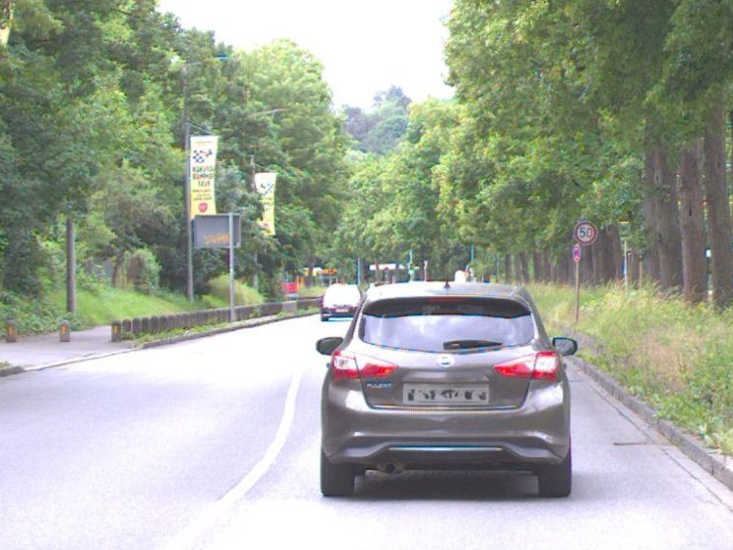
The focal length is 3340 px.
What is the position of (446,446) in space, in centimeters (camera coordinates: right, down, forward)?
(53, 114, 2230)

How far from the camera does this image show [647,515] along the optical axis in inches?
885

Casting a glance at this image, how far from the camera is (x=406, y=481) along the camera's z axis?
22.8 metres

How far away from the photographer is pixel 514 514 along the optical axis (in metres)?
22.4

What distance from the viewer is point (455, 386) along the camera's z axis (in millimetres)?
22394

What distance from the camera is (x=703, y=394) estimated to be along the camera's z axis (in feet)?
114

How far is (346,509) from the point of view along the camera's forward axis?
22871 millimetres

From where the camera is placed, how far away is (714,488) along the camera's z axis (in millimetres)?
25328

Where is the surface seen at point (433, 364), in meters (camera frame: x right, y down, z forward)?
(0.45, 0.60, 22.46)

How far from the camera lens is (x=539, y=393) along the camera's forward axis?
884 inches

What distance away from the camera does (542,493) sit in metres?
24.8
